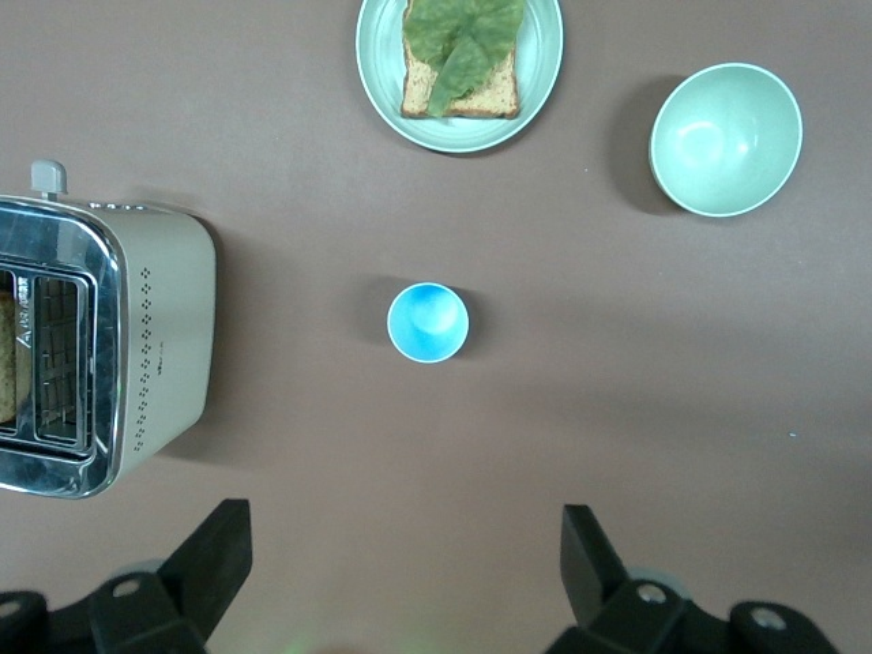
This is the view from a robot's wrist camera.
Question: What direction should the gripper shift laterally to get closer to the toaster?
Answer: left

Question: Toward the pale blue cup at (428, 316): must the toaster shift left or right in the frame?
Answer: right

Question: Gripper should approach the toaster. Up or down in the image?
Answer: up

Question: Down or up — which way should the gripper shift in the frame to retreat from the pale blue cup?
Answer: down

